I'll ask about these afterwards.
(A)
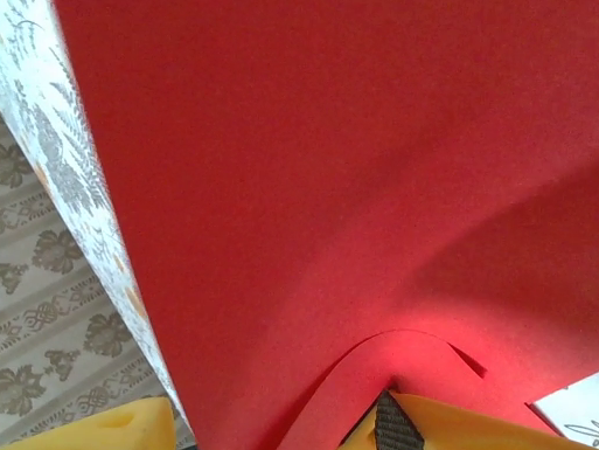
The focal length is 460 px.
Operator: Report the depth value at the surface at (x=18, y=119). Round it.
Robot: About 19 inches.
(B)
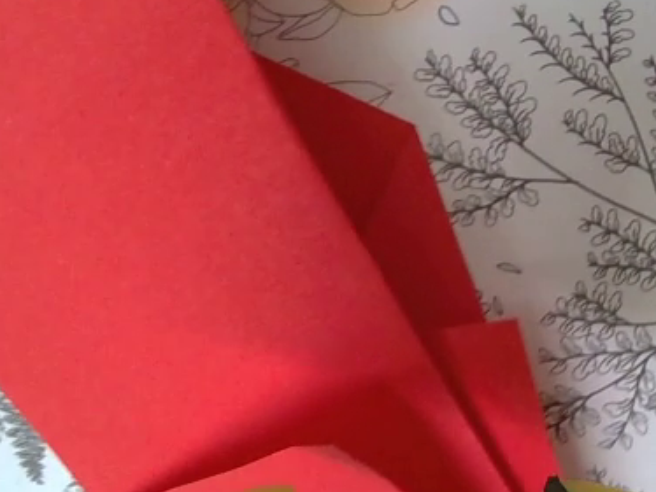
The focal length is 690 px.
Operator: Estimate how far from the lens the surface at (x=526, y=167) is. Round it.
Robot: 5 inches or so.
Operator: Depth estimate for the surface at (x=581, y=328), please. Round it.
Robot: I'd estimate 5 inches.
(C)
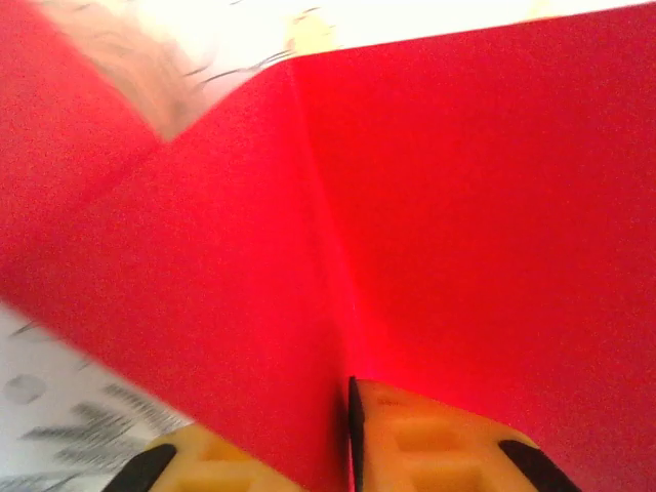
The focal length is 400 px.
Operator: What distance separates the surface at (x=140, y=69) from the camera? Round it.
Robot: Estimated at 3 inches.
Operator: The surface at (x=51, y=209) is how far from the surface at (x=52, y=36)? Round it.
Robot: About 1 inch apart.
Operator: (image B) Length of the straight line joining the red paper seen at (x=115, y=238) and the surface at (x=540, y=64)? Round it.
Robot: 3 inches or so.
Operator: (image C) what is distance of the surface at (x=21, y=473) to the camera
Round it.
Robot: It's roughly 3 inches from the lens.
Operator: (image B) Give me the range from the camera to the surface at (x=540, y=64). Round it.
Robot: Maybe 5 inches.
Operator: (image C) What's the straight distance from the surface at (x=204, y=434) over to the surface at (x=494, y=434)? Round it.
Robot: Somewhere around 2 inches.
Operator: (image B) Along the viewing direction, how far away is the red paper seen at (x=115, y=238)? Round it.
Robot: It's about 5 inches away.
